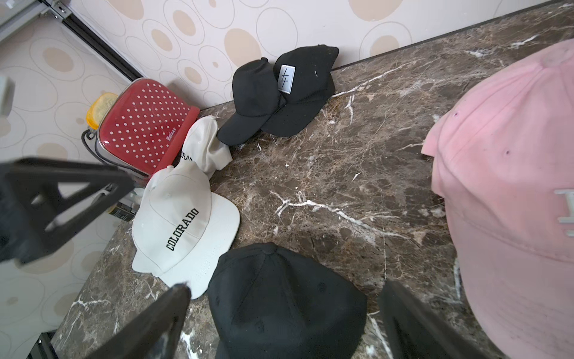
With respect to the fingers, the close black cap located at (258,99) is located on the left.
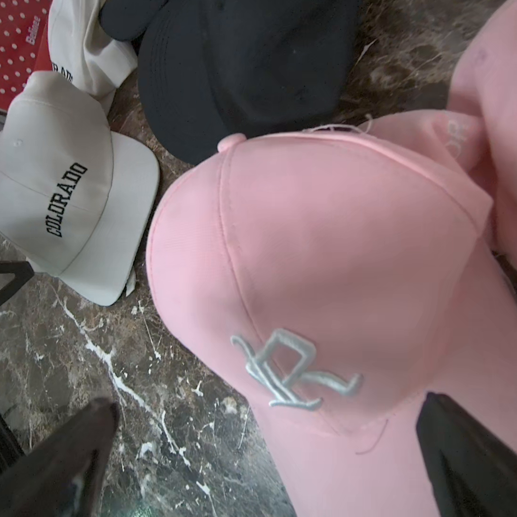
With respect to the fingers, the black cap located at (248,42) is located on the left.
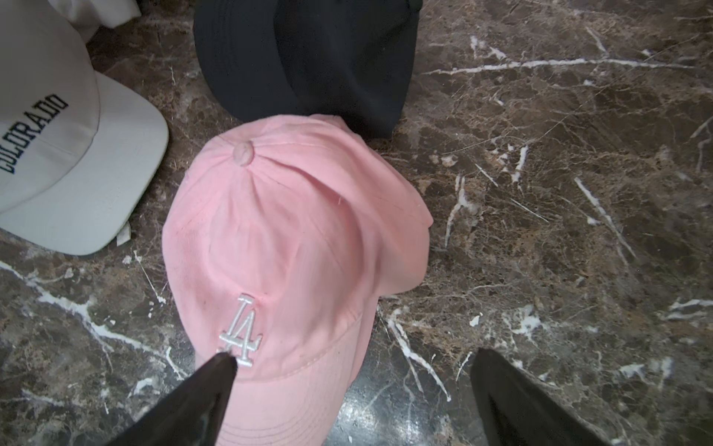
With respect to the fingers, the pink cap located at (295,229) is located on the left.
